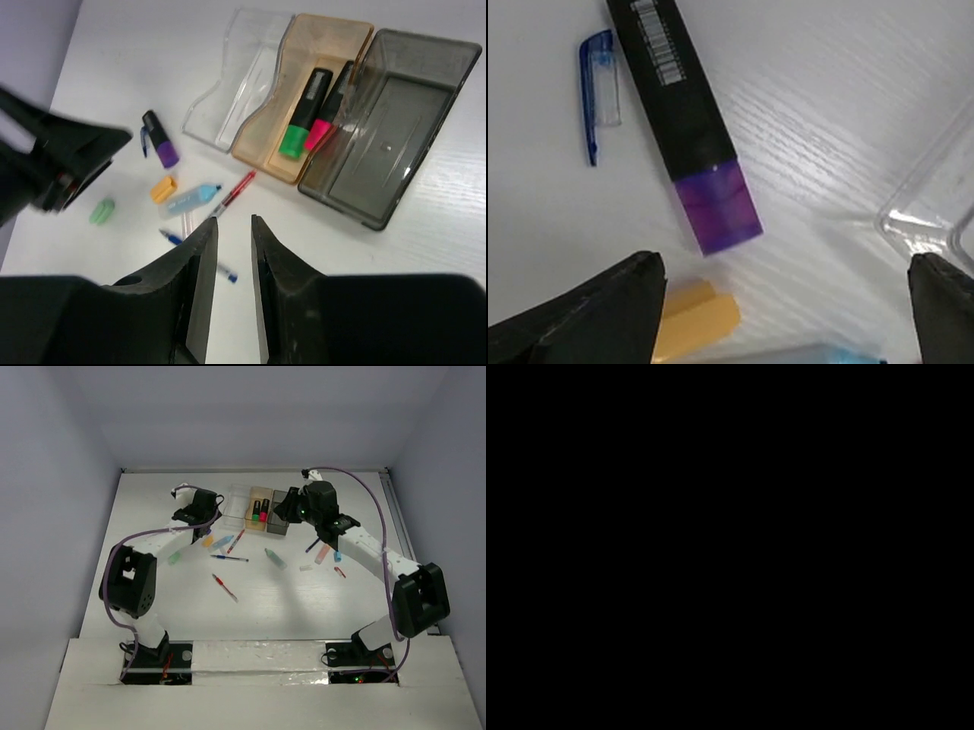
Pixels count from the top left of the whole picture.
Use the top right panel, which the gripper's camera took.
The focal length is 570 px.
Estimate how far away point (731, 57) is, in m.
0.231
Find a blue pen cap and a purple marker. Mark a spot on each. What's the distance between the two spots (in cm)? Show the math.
Blue pen cap: pixel (596, 93), depth: about 21.1 cm
Purple marker: pixel (683, 113), depth: about 21.1 cm
Offset across the image: about 3.4 cm
Depth offset = 21.1 - 21.1 = 0.0 cm
Straight-line distance = sqrt(offset across the image^2 + depth offset^2) = sqrt(3.4^2 + 0.0^2) = 3.4 cm
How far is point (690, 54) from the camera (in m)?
0.213
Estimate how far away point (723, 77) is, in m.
0.230
